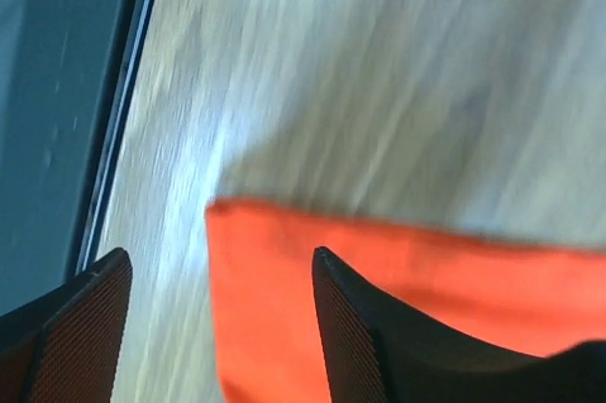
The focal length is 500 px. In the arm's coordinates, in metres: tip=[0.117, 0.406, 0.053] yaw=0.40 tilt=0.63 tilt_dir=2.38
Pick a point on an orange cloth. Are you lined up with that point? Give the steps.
Orange cloth: at (537, 301)
Where the gripper would land if lowered straight down: (250, 217)
Error right in the image ~ 0.098 m
Error up in the image ~ -0.018 m
Image right, in the arm's axes = (cos(yaw), sin(yaw)) = (cos(0.40), sin(0.40)) = (0.921, 0.389)
Image up, in the arm's axes = (-sin(yaw), cos(yaw)) = (-0.389, 0.921)
Move = error right * image right + error up * image up = 0.098 * (0.921, 0.389) + (-0.018) * (-0.389, 0.921) = (0.097, 0.022) m
Target = tip + move = (0.117, 0.406) + (0.097, 0.022) = (0.214, 0.428) m
Length of the move = sqrt(0.097**2 + 0.022**2) = 0.099 m
Lined up (within 0.02 m)? 0.099 >= 0.02, so no
